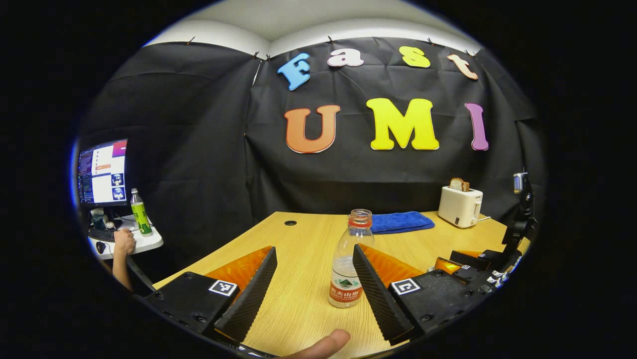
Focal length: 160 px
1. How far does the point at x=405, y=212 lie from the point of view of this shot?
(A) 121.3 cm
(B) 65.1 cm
(B)
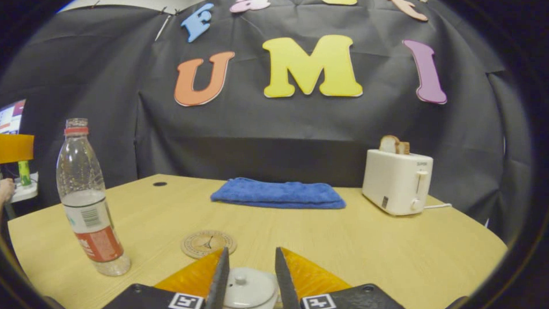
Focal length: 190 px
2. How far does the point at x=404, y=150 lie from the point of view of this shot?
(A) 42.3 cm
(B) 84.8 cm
(A)
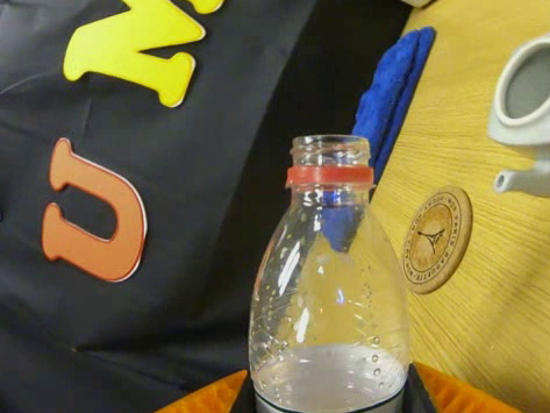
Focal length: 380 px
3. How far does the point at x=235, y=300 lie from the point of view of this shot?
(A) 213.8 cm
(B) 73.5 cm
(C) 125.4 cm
(B)
